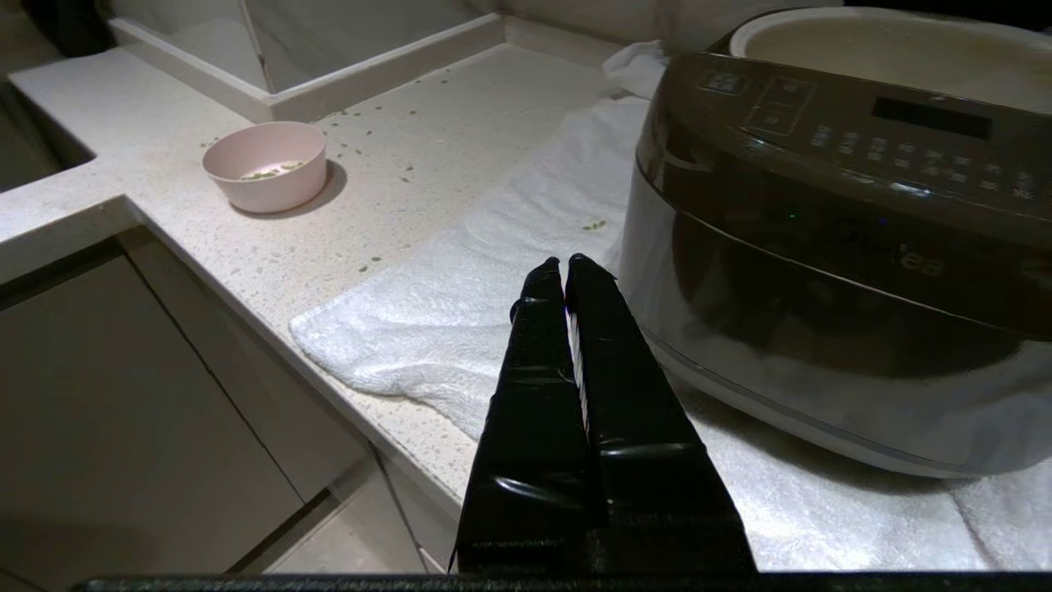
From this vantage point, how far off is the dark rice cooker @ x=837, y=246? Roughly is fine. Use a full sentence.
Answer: The distance between the lens and the dark rice cooker @ x=837, y=246 is 21 cm.
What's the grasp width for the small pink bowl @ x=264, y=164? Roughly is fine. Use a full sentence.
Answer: The breadth of the small pink bowl @ x=264, y=164 is about 12 cm.
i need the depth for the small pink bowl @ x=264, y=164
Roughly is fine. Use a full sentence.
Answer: The camera sees the small pink bowl @ x=264, y=164 at a depth of 59 cm.
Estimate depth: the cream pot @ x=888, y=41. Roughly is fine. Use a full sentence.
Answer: The estimated depth of the cream pot @ x=888, y=41 from the camera is 41 cm.
